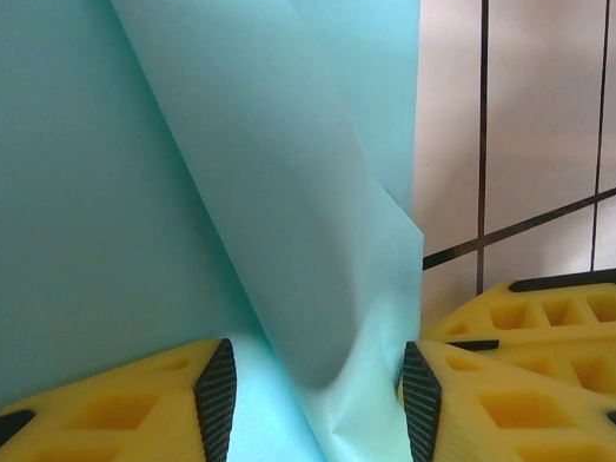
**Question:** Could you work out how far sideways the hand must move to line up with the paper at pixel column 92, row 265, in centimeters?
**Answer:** Left: 3.8 centimeters

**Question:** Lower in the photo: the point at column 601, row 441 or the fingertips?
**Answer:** The point at column 601, row 441

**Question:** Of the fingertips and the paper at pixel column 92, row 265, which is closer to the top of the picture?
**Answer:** The paper at pixel column 92, row 265

